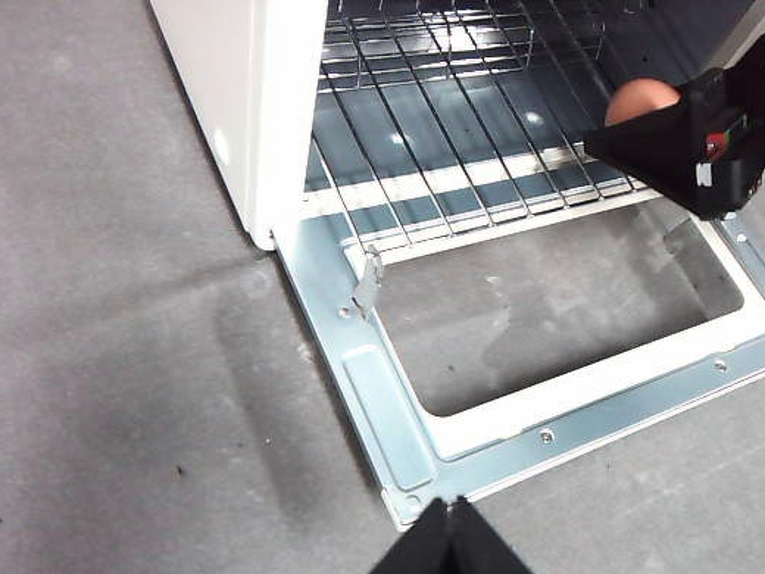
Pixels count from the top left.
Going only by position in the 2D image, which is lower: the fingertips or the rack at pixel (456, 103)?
the fingertips
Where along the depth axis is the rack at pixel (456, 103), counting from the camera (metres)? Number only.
0.449
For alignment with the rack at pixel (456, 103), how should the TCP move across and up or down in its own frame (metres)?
right 0.003, up 0.071
